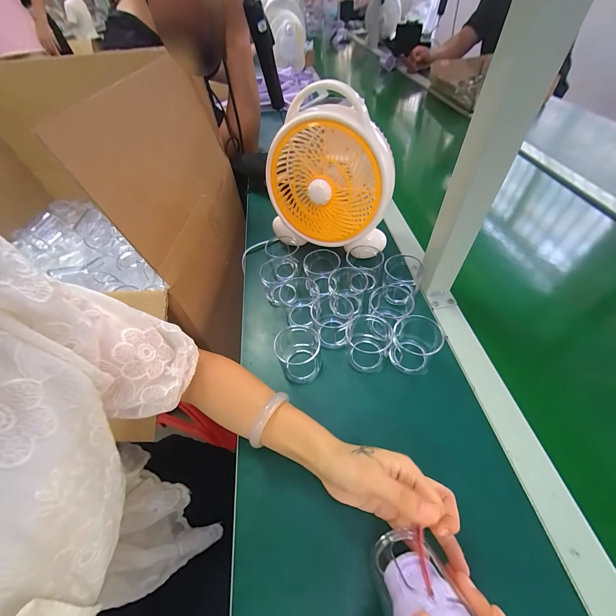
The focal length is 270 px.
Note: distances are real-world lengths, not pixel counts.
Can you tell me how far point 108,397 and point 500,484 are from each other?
1.307 feet

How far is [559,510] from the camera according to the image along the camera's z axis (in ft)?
0.856

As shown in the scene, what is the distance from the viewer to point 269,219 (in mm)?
736

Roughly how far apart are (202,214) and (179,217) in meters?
0.069

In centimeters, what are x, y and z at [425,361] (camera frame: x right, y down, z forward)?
(15.8, 7.3, 36.8)

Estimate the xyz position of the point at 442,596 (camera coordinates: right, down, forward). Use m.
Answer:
(0.090, 0.194, 0.184)

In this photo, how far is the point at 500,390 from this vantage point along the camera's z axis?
33.9 centimetres

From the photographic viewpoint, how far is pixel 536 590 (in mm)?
233

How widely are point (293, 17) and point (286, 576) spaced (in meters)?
1.893

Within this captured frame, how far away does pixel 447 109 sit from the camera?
1038 millimetres

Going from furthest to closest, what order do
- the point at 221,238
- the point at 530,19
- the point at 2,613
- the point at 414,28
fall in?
the point at 414,28 → the point at 221,238 → the point at 530,19 → the point at 2,613

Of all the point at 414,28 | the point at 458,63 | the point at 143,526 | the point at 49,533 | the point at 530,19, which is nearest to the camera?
the point at 49,533

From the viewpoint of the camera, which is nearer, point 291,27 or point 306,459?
point 306,459

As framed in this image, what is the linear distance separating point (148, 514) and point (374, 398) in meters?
0.307

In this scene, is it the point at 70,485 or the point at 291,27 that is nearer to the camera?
the point at 70,485

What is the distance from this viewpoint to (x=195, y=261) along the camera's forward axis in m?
0.452

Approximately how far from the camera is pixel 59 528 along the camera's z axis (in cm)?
19.1

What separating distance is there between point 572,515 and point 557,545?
0.032 meters

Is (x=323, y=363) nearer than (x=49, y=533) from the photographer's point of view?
No

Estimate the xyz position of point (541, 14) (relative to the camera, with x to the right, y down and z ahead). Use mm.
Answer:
(217, -273, 254)

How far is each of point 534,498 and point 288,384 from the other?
281 mm

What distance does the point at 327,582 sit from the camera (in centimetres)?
24.6

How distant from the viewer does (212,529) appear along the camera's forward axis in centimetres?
36.9
